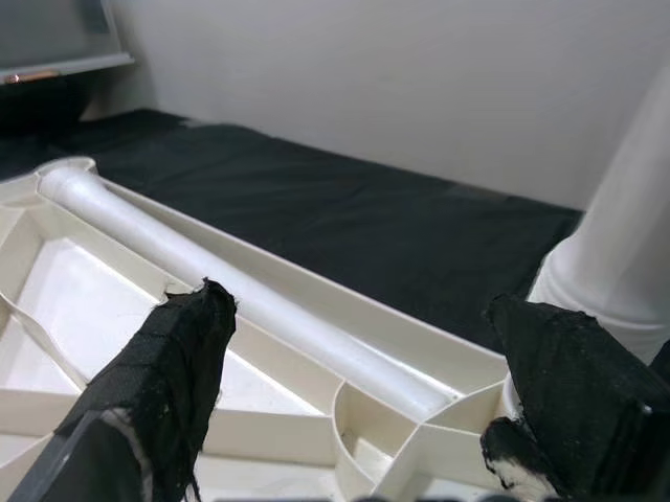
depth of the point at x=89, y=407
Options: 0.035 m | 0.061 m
0.061 m
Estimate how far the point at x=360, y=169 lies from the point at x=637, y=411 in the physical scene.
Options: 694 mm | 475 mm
475 mm
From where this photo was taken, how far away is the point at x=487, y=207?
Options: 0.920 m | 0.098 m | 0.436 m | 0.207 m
0.436 m
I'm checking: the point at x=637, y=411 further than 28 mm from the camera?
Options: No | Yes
Yes
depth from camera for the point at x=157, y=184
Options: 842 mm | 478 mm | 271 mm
478 mm
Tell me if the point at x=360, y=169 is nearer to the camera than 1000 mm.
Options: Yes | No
Yes
